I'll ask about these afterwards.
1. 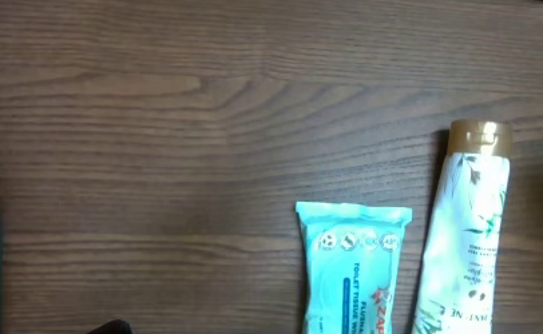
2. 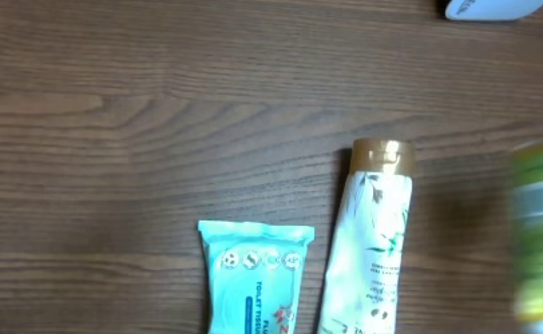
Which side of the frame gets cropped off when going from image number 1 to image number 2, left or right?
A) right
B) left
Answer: B) left
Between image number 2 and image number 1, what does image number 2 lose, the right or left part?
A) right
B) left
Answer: B) left
